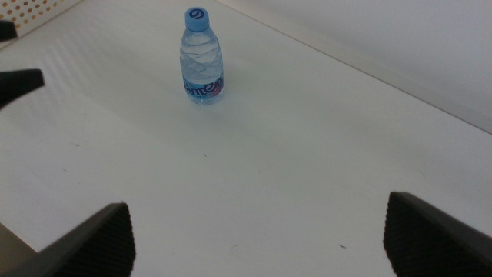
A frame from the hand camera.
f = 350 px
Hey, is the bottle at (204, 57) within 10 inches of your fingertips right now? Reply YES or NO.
NO
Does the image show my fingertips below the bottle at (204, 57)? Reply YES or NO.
YES
